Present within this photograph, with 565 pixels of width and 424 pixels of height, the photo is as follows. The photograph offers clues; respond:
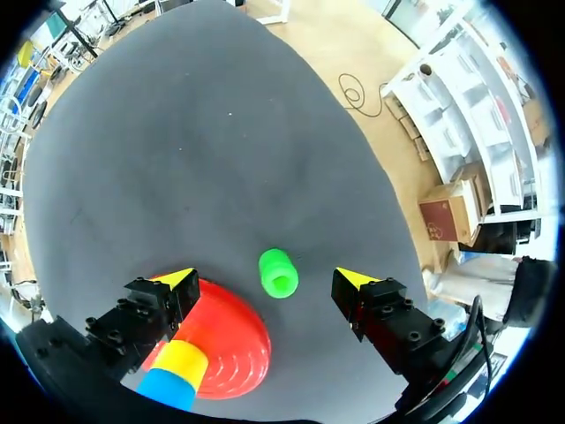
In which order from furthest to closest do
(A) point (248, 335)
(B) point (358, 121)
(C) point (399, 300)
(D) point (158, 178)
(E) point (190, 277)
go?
(B) point (358, 121)
(D) point (158, 178)
(A) point (248, 335)
(E) point (190, 277)
(C) point (399, 300)

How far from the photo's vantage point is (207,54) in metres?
0.17

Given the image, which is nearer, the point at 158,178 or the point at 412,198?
the point at 158,178

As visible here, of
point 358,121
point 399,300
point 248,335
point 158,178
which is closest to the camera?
point 399,300

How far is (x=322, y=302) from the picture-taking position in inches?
6.40

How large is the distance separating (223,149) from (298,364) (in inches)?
9.74

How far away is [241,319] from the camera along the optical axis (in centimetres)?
14.6

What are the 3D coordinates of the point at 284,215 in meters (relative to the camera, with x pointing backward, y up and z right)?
(-0.167, -0.008, 0.011)

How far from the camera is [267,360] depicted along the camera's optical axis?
0.14 meters

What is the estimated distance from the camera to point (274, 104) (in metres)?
0.17

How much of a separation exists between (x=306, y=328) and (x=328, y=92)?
25.7 cm

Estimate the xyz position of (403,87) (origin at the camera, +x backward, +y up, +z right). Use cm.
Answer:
(-84.4, 81.4, 89.4)

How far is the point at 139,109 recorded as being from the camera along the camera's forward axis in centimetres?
16.4

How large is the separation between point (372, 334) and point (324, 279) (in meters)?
0.11

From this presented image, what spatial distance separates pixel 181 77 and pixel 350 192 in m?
0.24

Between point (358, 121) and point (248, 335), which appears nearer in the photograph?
point (248, 335)

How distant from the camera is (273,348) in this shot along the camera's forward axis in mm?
158

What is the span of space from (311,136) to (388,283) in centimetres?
14.7

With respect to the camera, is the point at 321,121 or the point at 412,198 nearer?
the point at 321,121

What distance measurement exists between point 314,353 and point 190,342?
0.13m

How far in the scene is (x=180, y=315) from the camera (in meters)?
0.08

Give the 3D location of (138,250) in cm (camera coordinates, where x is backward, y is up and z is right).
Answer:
(-15.4, -4.6, -14.0)

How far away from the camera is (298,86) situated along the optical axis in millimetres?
176
